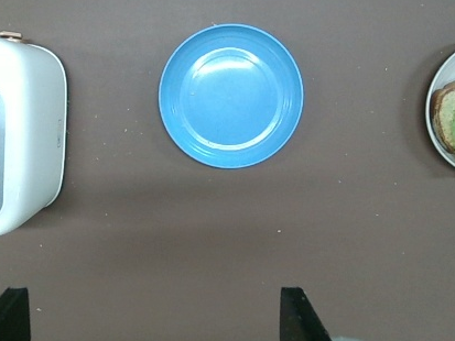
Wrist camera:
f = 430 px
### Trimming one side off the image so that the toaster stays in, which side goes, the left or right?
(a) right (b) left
(a) right

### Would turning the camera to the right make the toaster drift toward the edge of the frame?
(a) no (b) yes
(b) yes

